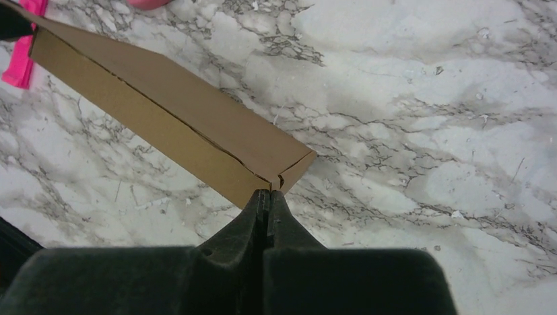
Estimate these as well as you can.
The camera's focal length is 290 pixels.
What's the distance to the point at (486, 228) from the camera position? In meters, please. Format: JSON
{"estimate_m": 0.264}
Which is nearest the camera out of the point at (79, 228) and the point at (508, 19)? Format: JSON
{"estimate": "point at (508, 19)"}
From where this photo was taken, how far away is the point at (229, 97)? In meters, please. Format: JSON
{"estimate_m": 0.301}
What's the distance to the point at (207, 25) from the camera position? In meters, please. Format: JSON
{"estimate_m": 0.305}
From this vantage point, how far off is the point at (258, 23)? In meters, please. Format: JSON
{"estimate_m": 0.292}
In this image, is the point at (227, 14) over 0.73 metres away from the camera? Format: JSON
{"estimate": false}
